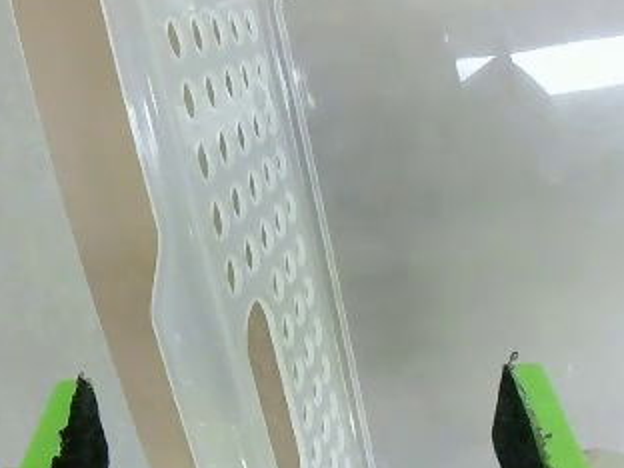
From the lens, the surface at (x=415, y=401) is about 21.9 cm away.
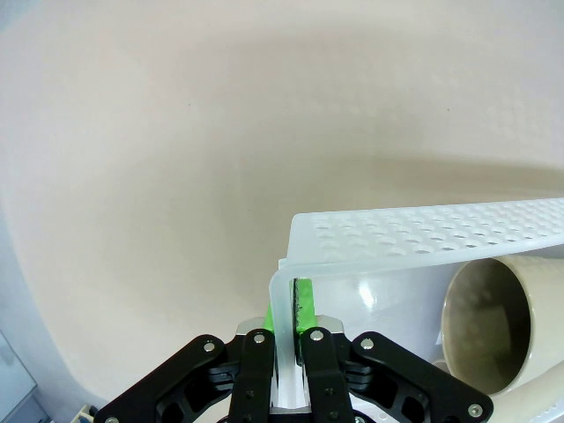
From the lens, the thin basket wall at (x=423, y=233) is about 12.4 cm away.
